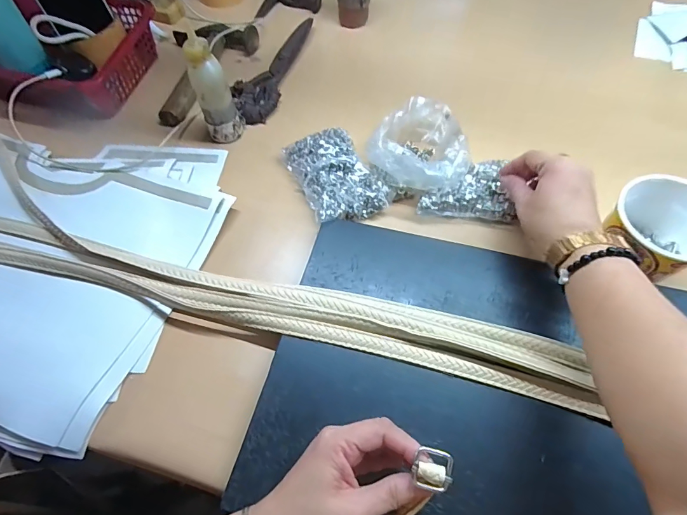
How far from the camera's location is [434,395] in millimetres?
350

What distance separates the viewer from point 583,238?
1.086 feet

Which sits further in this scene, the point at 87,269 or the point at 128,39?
the point at 128,39

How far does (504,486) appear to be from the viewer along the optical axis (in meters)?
0.310

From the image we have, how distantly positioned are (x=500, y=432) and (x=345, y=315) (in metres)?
0.171

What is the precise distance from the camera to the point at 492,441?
1.086 feet

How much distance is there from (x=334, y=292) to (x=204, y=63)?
30.0 cm

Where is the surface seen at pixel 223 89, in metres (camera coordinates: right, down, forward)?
(-0.145, -0.200, 0.480)

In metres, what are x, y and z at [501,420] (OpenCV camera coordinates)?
(0.139, 0.144, 0.339)

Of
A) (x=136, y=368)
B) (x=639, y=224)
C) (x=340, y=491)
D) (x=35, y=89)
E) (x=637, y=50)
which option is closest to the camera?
(x=340, y=491)

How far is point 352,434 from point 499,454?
0.467ft

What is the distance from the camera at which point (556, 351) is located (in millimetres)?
358

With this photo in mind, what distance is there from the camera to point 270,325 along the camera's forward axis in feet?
1.245

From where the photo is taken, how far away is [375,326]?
37.1cm

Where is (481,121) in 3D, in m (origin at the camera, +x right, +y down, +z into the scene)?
(0.206, -0.201, 0.605)

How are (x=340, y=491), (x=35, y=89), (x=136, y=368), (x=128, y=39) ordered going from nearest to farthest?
(x=340, y=491)
(x=136, y=368)
(x=35, y=89)
(x=128, y=39)

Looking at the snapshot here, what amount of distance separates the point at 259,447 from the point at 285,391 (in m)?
0.051

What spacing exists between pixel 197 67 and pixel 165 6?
0.324m

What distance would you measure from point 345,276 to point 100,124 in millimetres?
425

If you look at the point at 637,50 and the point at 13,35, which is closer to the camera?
the point at 13,35

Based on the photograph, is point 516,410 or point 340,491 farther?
point 516,410

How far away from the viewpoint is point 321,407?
1.143 ft

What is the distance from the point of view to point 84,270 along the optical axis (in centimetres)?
41.5
